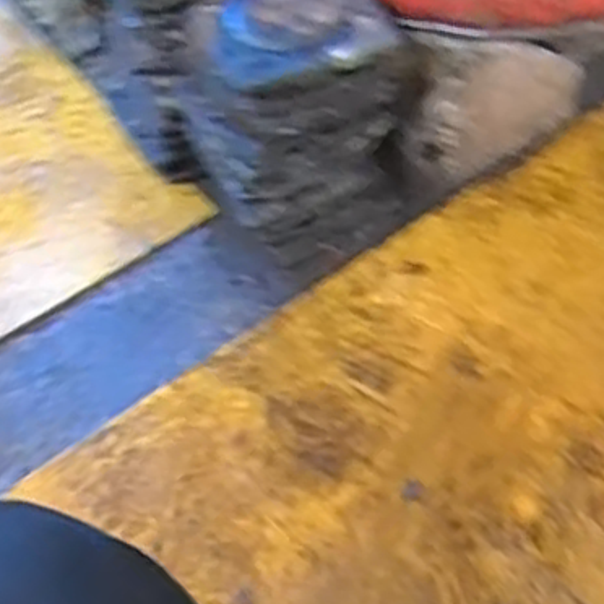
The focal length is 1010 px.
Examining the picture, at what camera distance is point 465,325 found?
3.258ft

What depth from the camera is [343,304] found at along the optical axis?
1007 mm

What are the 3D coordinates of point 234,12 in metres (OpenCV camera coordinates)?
(-0.059, -0.254, 0.901)

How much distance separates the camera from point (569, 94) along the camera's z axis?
112.4 centimetres

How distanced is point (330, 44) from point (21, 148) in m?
0.437

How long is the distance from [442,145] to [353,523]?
407mm

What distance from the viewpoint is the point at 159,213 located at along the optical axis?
3.576 feet

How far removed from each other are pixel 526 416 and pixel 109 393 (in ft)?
1.300

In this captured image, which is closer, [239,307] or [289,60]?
[289,60]

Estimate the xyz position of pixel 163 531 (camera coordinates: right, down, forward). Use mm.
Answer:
(-122, 203, 882)

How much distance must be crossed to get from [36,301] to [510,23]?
0.539 meters

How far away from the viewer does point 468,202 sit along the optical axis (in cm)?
108.0

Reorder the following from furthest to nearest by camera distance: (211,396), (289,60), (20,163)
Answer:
(20,163)
(211,396)
(289,60)

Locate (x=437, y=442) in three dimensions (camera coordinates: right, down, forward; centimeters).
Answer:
(12.5, 12.9, 91.8)

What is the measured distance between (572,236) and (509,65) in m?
0.188

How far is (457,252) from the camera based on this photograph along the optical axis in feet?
3.438

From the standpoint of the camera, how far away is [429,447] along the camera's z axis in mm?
916

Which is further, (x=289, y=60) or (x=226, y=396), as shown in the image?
(x=226, y=396)

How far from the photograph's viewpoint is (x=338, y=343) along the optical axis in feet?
3.219

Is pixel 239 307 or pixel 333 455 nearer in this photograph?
pixel 333 455

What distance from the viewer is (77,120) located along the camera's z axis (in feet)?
3.837

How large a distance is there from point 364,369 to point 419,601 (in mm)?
232

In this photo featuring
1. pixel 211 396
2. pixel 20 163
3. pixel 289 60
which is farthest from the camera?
pixel 20 163
